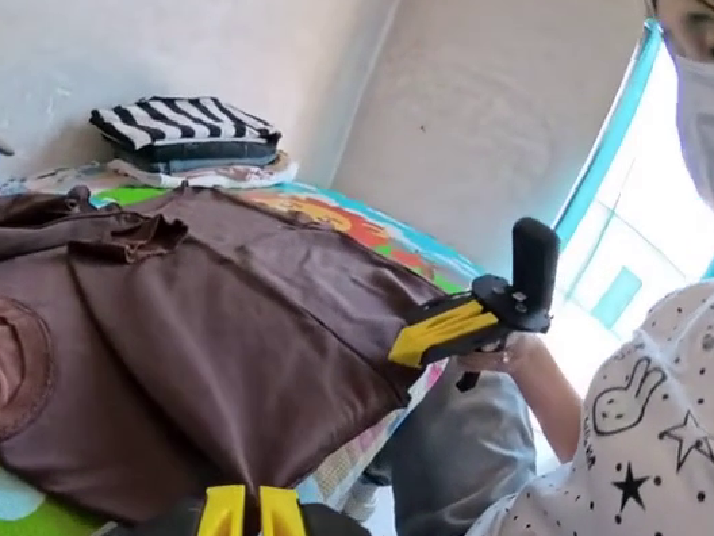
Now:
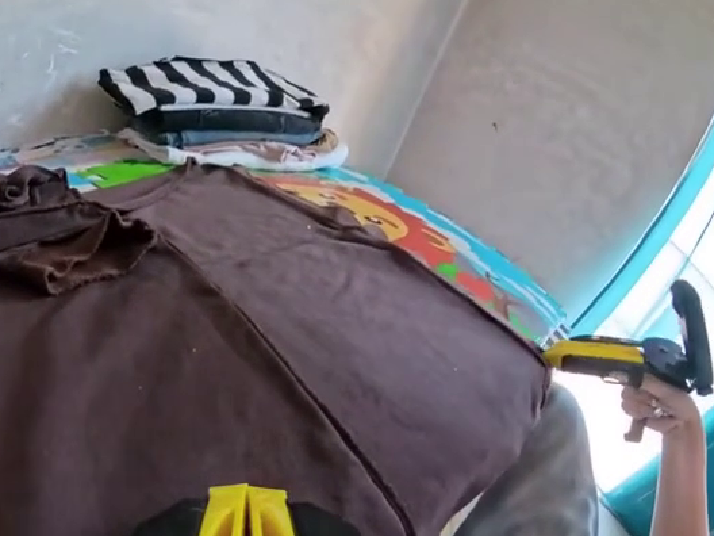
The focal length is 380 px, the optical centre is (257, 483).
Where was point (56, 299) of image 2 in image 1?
[131, 266]
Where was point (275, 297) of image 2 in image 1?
[268, 264]
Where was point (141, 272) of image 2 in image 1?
[180, 252]
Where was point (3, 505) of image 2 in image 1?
[143, 350]
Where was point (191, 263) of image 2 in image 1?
[209, 247]
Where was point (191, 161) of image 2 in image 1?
[185, 184]
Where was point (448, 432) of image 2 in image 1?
[387, 329]
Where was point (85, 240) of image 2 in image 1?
[143, 231]
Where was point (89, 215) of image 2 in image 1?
[132, 220]
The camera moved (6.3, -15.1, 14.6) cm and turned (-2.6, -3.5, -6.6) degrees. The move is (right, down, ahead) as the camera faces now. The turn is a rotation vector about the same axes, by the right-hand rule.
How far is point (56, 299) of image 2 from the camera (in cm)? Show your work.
Match in image 1: (131, 266)
Lens distortion: too large to triangulate
Depth by eye ≈ 24.9 cm
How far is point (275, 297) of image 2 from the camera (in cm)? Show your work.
Match in image 1: (268, 264)
Lens distortion: too large to triangulate
Depth by eye ≈ 30.5 cm
